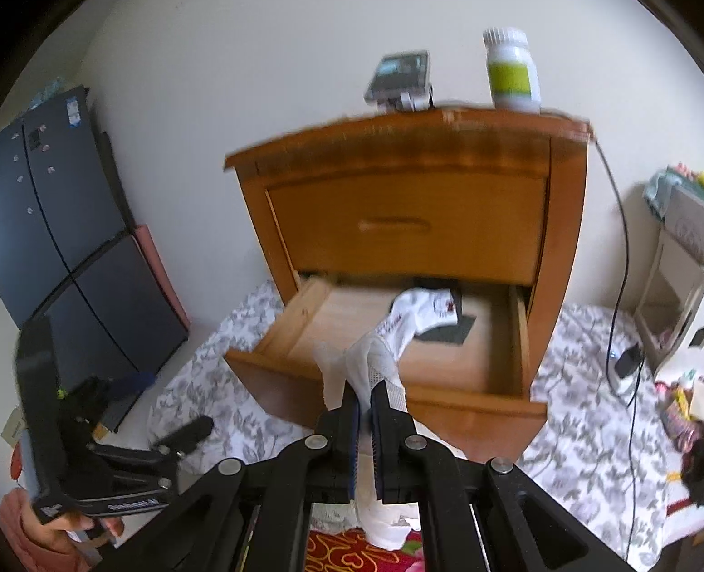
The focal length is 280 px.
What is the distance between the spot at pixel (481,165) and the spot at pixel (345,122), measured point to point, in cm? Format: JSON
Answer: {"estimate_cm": 15.7}
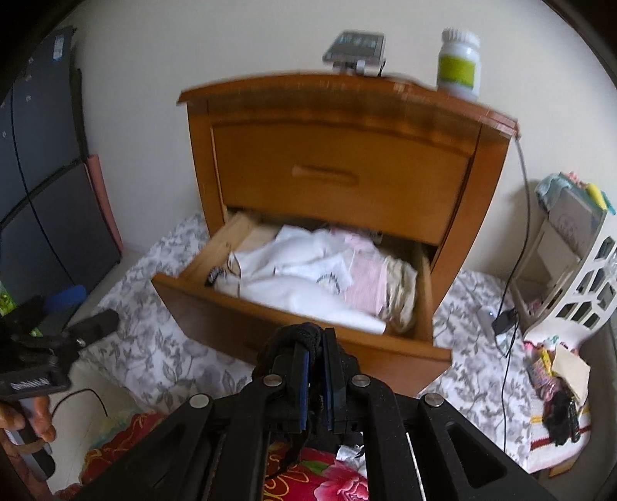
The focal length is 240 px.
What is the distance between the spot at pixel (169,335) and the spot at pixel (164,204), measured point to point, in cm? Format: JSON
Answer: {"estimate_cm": 81.4}
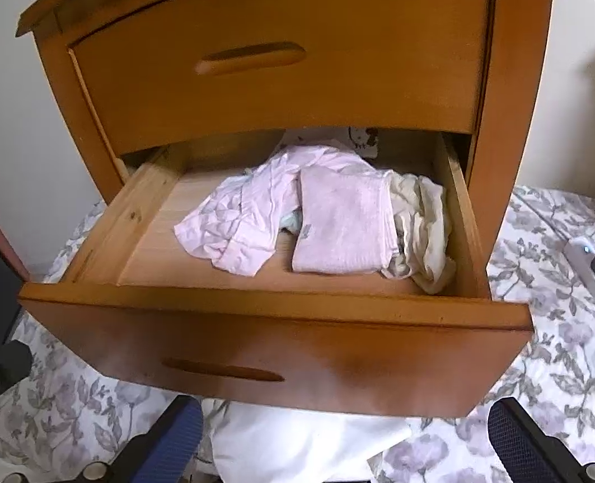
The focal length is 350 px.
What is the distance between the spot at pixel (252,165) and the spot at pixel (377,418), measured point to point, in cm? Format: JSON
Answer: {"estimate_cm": 34.7}
